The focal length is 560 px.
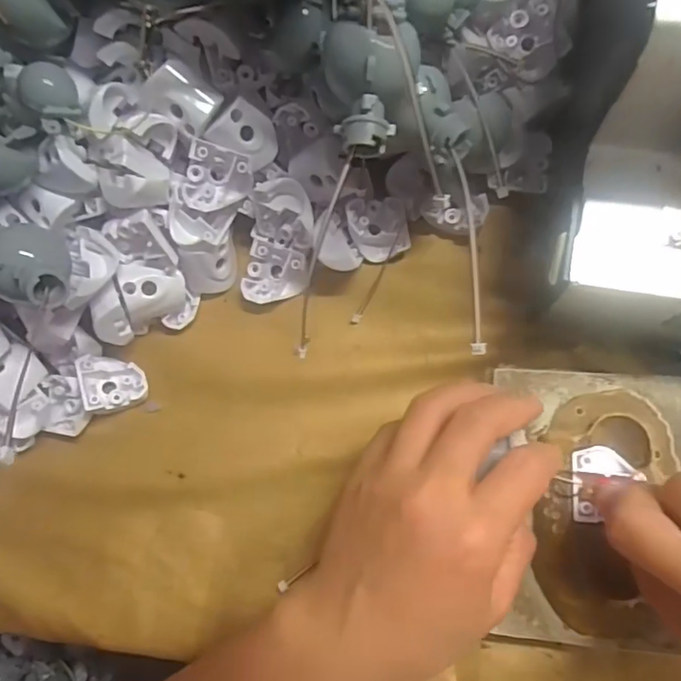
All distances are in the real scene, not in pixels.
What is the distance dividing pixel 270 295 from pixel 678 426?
0.203m

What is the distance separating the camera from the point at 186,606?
0.288 meters

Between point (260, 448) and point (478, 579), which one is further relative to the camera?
point (260, 448)

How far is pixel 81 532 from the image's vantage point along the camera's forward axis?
0.976ft

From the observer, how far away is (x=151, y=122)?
0.859ft

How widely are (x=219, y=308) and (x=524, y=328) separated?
164 mm

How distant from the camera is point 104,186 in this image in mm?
273

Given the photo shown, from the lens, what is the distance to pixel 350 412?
0.944 feet

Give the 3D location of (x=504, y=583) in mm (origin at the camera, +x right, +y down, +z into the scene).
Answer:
(62, 92, 214)

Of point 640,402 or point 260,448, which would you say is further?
point 260,448

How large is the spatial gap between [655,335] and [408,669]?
0.625 ft

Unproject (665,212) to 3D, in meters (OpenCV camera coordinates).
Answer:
(0.122, -0.048, 0.211)

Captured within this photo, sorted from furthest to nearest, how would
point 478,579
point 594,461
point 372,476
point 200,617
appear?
point 200,617
point 594,461
point 372,476
point 478,579

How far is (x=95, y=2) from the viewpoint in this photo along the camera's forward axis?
0.254 m

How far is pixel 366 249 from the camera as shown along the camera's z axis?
29.9 centimetres

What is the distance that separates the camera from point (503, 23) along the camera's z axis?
0.270 meters

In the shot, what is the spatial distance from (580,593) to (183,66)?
29.5cm

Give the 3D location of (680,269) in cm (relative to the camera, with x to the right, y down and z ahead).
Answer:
(12.5, -2.6, 20.7)

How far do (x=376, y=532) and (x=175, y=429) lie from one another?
141mm

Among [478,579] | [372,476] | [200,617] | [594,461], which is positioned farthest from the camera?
[200,617]

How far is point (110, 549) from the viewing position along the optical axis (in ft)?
0.968

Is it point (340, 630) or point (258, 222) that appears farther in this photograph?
point (258, 222)

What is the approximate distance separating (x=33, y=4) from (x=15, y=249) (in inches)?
4.11
